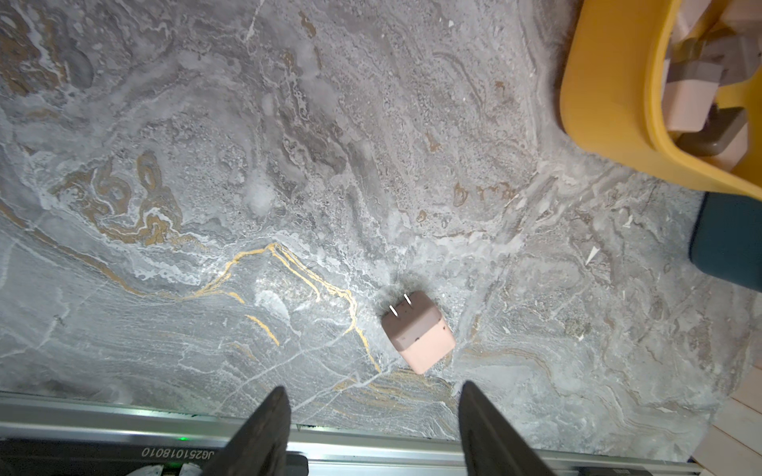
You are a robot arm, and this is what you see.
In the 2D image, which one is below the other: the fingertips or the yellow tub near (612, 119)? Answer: The fingertips appear below the yellow tub near (612, 119) in the 2D image.
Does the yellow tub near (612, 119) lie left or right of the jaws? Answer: Confirmed: right.
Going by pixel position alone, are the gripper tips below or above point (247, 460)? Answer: In the photo, the gripper tips are above point (247, 460).
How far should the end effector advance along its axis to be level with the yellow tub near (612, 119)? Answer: It's 10.8 cm.
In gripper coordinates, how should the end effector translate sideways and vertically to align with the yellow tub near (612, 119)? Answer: Go 14.0 cm to the right and 7.8 cm up.
